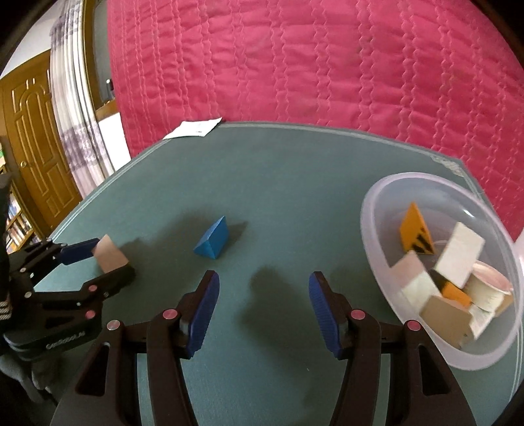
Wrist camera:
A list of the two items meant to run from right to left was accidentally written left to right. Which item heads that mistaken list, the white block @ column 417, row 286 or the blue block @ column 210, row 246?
the blue block
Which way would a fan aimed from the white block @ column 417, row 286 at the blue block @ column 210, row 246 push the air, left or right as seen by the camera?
left
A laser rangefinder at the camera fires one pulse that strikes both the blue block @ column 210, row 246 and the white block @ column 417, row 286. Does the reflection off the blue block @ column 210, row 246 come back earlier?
no
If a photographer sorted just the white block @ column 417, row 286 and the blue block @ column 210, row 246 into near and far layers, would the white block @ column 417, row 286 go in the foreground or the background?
the foreground
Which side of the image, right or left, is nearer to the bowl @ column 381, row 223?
right
